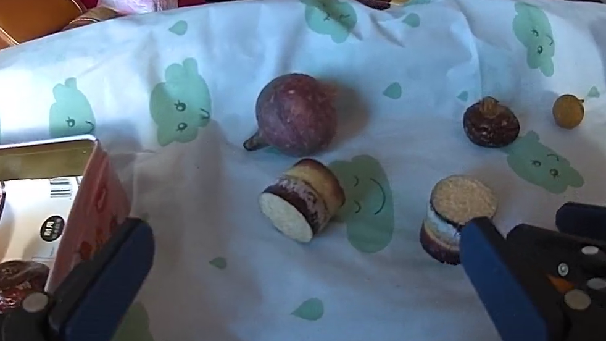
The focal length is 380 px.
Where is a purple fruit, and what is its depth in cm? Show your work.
Location: (294, 108)
Edge pixels: (255, 109), (336, 119)
Size in the image = sqrt((336 - 255)^2 + (119 - 109)^2) = 82 px
Actual size: about 4.7 cm
Depth = focal length * actual size / size in the image = 380 * 4.7 / 82 = 21.8 cm
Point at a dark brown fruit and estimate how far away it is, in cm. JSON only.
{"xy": [490, 125], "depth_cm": 22.1}
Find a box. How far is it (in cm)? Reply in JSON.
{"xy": [99, 209], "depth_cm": 16.3}
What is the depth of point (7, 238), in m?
0.17
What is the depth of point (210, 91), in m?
0.25
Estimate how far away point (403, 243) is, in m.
0.18
